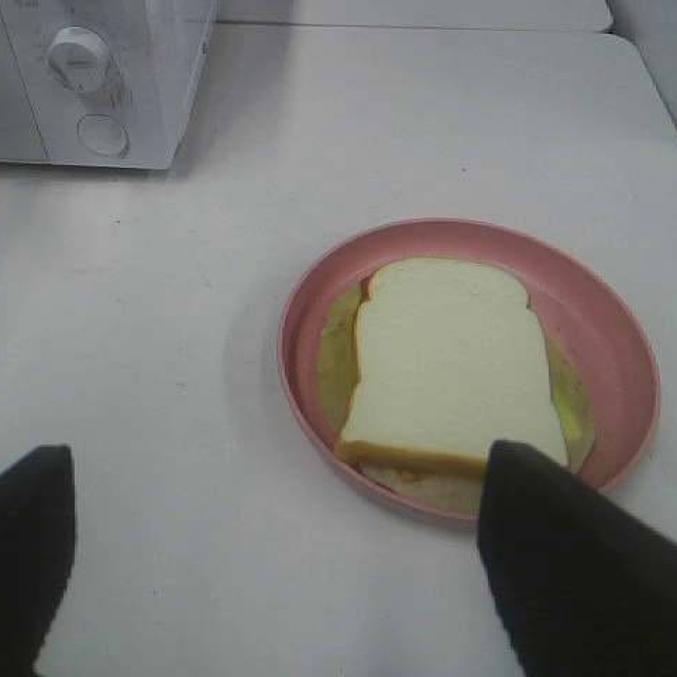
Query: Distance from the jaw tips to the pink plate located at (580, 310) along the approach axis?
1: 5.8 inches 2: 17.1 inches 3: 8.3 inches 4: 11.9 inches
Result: 4
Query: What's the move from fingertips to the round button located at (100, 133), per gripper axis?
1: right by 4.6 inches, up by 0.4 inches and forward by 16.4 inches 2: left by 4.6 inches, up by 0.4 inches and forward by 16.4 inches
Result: 2
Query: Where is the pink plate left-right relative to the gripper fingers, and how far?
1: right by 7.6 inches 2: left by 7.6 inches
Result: 1
